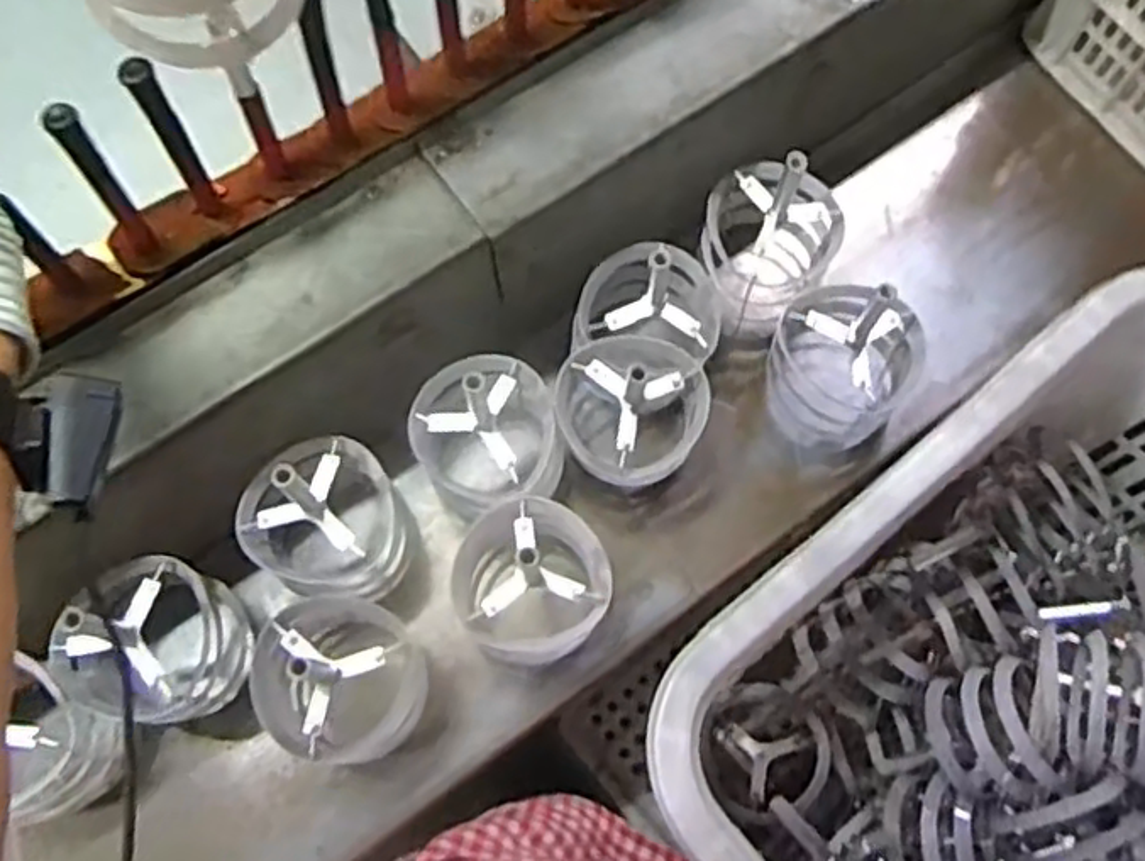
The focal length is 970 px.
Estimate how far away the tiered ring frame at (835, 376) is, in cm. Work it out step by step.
Edge pixels: (842, 284), (842, 450)
Real size ≈ 13.4 cm
Apparent size = 450 − 284 = 166 px
Depth = focal length × real size / apparent size = 970 × 13.4 / 166 = 78.3 cm
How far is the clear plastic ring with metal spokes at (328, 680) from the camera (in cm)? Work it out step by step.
Edge pixels: (248, 680), (429, 680)
Real size ≈ 13.5 cm
Apparent size = 429 − 248 = 181 px
Depth = focal length × real size / apparent size = 970 × 13.5 / 181 = 72.3 cm
